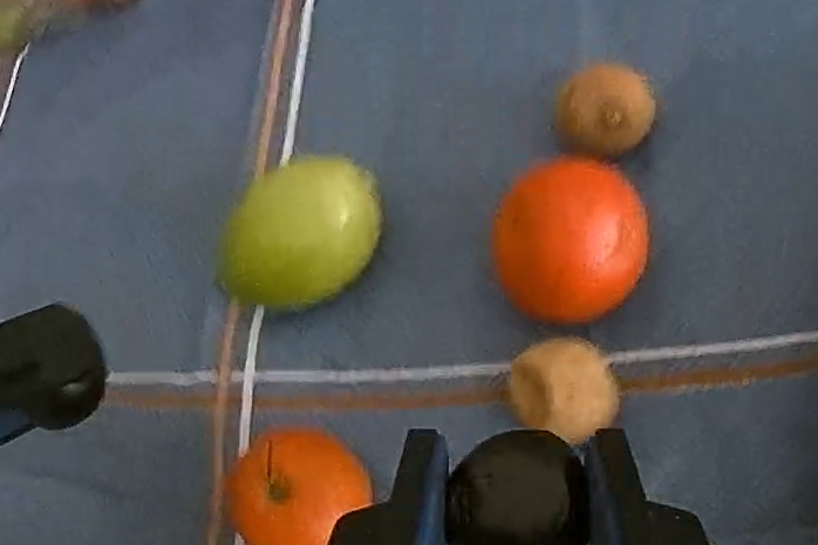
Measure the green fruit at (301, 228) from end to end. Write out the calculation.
Actual size ≈ 4.0 cm
Endpoints: (295, 308), (307, 157)
Size in the image = √((307 - 295)² + (308 - 157)²) = 151 px
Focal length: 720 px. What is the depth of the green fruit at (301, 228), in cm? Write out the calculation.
Distance from the camera = focal length × actual size / size in the image = 720 × 4.0 / 151 = 19.1 cm
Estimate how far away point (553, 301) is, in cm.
16.2
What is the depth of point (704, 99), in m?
0.192
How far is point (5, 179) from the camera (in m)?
0.272
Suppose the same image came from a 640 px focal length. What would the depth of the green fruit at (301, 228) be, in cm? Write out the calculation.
Distance from the camera = focal length × actual size / size in the image = 640 × 4.0 / 151 = 17.0 cm
